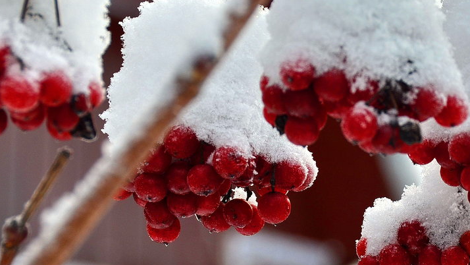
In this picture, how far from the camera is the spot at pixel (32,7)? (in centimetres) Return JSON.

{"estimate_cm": 33.6}

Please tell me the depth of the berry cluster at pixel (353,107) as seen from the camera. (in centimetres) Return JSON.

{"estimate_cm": 32.3}

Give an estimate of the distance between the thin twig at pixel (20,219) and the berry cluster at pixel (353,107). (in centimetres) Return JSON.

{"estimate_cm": 8.9}

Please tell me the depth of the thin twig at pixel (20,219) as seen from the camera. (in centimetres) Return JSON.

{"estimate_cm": 32.3}

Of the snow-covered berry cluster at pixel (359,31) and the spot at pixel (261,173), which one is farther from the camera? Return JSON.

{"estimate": "spot at pixel (261,173)"}

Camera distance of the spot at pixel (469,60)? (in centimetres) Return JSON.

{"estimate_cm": 38.4}

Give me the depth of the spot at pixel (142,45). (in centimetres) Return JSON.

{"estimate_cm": 41.9}

